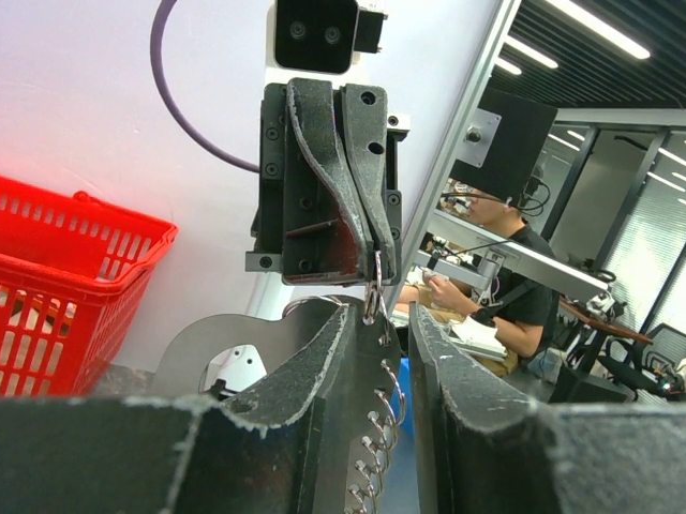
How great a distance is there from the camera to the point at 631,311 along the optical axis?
427.7cm

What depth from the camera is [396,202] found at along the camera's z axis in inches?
9.72

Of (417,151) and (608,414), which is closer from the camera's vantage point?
(608,414)

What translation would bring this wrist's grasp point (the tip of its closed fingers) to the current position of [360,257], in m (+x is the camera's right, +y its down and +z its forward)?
(-0.006, -0.019, 0.013)

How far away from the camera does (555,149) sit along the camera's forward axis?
5301mm

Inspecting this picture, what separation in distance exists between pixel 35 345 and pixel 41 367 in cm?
2.6

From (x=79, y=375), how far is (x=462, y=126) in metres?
0.684

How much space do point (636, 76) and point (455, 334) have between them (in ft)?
12.815

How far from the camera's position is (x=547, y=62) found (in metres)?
4.488

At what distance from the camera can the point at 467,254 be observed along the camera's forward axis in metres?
1.008

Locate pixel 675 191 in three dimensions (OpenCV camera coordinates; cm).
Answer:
(330.5, -65.7, 427.1)

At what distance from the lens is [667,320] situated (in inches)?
156.20

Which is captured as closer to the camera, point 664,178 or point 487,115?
point 487,115

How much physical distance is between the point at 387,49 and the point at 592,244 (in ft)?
15.586

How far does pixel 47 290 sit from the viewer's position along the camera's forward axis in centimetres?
48.8

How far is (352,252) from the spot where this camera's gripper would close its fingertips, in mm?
32

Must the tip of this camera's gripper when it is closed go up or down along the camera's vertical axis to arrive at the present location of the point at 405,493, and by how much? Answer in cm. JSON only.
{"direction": "down", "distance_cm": 34.8}

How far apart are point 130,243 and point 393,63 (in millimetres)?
526

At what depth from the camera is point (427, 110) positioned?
0.811m

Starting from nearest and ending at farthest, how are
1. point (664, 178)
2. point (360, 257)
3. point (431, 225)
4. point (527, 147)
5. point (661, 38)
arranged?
point (360, 257) → point (527, 147) → point (431, 225) → point (661, 38) → point (664, 178)

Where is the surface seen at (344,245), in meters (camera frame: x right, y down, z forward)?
(0.001, -0.004, 0.183)

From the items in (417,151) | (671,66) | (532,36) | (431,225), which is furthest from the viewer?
(532,36)

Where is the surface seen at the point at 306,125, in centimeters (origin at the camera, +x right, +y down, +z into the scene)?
(-1.6, -6.1, 21.6)

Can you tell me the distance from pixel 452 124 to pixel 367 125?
647mm

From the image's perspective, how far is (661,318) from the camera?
158.55 inches

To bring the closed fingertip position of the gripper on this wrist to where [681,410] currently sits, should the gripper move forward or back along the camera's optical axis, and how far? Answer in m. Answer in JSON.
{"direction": "back", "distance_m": 0.118}

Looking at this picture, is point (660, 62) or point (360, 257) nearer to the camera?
point (360, 257)
